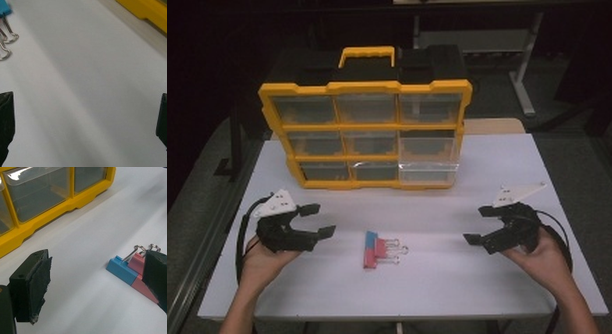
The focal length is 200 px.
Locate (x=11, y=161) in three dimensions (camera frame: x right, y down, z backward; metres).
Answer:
(-0.063, 0.067, -0.163)

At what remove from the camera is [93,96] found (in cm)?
19.5

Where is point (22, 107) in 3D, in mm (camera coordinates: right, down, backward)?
(-61, 23, -190)

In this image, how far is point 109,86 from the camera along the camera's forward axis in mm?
201

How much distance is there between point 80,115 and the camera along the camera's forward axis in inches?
7.27

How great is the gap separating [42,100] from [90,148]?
66 mm

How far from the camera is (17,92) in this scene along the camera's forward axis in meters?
0.198

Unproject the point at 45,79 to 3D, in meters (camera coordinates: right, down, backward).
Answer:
(-0.041, -0.004, -0.206)

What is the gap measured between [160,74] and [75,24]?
11.7 centimetres

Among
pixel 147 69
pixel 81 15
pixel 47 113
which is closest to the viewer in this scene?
pixel 47 113

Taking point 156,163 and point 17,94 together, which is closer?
point 156,163

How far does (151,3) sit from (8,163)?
224 millimetres

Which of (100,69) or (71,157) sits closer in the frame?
(71,157)

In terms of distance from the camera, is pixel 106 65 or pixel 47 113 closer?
pixel 47 113

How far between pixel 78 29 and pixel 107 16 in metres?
0.042

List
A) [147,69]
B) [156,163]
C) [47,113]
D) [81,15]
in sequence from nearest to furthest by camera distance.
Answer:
[156,163] < [47,113] < [147,69] < [81,15]

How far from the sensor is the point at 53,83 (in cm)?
20.3

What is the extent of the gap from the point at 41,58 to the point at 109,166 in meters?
0.134

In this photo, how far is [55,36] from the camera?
0.783 ft

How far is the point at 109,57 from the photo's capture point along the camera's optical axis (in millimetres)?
220

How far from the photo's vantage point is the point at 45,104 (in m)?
0.191

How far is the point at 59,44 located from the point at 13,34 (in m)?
0.062

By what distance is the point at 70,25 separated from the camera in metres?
0.248
